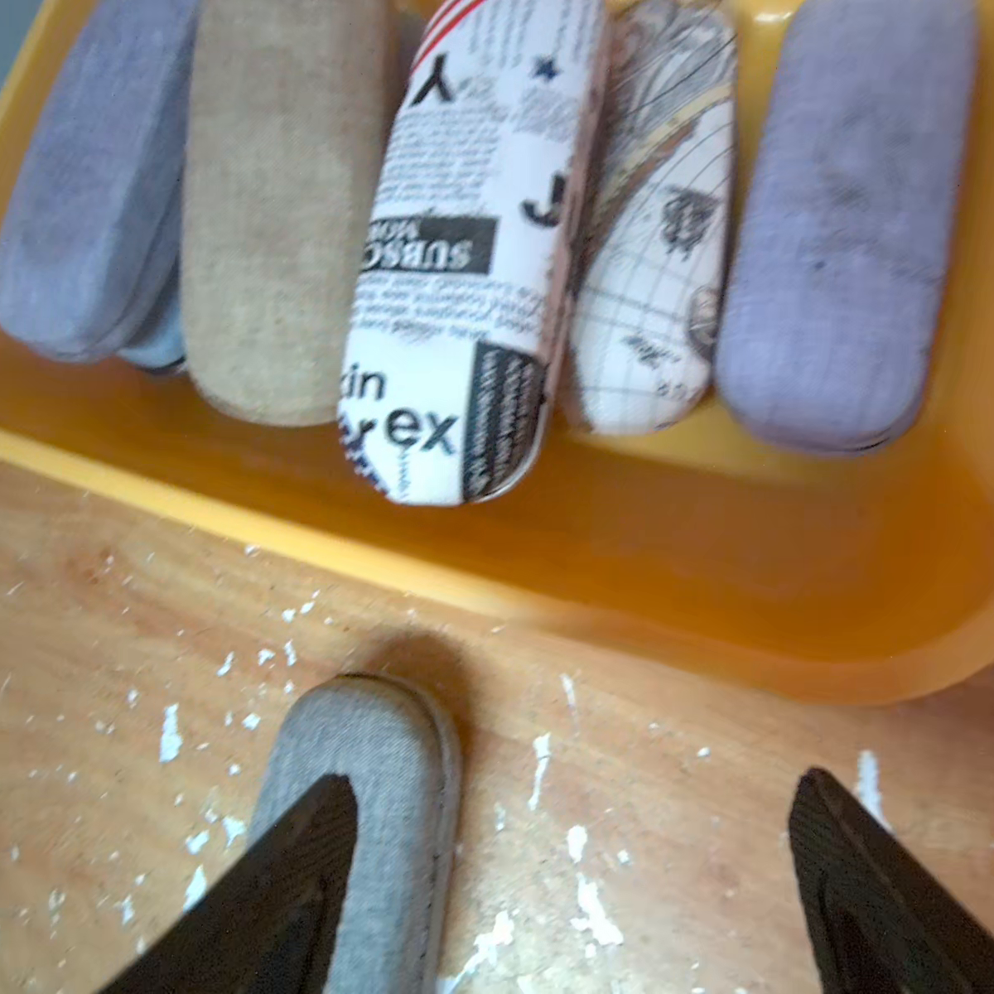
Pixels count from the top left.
whats the distance gripper tips -> the yellow tray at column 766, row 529
Use a full sentence. The yellow tray lies roughly 4.7 in from the fingertips.
